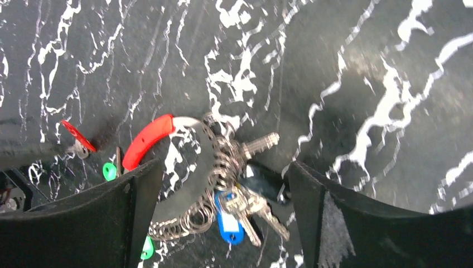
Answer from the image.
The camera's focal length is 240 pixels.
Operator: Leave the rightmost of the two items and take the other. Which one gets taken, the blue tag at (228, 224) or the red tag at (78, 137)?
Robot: The red tag
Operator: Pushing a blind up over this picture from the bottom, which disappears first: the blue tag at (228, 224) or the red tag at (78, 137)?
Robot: The blue tag
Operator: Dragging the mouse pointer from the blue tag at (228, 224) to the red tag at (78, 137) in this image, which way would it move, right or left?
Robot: Left
